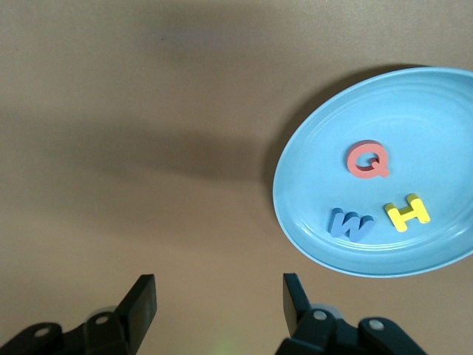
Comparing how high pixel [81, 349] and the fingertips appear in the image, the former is lower.
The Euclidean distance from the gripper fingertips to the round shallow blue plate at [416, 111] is 19.2 cm.
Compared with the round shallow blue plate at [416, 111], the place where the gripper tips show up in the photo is lower.
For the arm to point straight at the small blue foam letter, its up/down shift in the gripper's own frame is 0.5 cm up.
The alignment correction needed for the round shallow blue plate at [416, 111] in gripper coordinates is 14.8 cm right and 10.4 cm up.
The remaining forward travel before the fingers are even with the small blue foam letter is 10.7 cm.
